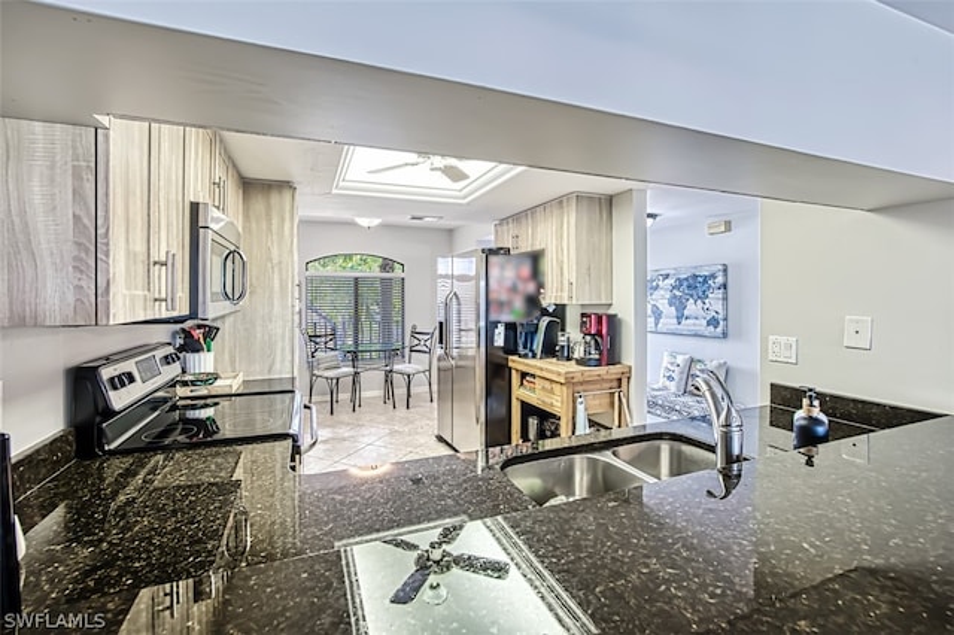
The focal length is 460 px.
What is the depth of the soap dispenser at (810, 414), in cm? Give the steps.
Endpoints: (810, 387), (810, 448)
True size ~ 20.3 cm
Apparent size = 448 - 387 = 61 px
Depth = focal length * true size / apparent size = 460 * 20.3 / 61 = 153.1 cm
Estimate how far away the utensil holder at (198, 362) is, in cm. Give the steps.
Endpoints: (182, 362), (214, 362)
True size ~ 16.6 cm
Apparent size = 214 - 182 = 32 px
Depth = focal length * true size / apparent size = 460 * 16.6 / 32 = 238.6 cm
